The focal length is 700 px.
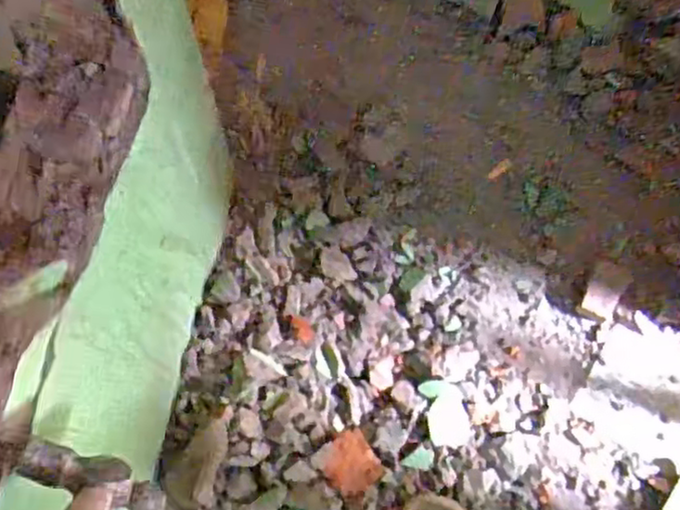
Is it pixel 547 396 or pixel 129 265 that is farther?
pixel 547 396

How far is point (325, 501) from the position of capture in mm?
1155

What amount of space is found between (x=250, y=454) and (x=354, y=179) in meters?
0.551

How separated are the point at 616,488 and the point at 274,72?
3.302ft

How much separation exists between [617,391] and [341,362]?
52.1 cm

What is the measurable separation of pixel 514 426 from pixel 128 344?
717 mm

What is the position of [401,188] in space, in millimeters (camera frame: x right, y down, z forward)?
(121, -132, 1372)

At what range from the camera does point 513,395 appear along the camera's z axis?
1270 mm

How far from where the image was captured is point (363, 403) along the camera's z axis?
4.037 ft

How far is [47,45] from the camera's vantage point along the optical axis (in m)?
0.726

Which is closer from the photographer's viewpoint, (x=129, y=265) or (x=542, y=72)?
(x=129, y=265)

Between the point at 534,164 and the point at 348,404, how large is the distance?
59.4 centimetres

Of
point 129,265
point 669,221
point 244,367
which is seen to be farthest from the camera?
point 669,221

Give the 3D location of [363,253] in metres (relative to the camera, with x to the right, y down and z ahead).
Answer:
(0.044, -0.003, 1.321)

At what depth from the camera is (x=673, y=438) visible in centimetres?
124.8

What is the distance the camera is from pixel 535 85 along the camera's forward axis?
54.64 inches

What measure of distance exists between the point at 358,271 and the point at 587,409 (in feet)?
1.629

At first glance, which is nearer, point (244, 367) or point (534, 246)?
point (244, 367)

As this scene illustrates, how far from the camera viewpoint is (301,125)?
4.513ft

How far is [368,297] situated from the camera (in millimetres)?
1294

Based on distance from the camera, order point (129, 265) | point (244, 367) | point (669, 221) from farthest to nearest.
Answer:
1. point (669, 221)
2. point (244, 367)
3. point (129, 265)

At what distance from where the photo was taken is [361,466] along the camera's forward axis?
1.188 meters

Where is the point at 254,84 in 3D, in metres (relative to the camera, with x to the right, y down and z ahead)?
(-0.165, -0.331, 1.363)
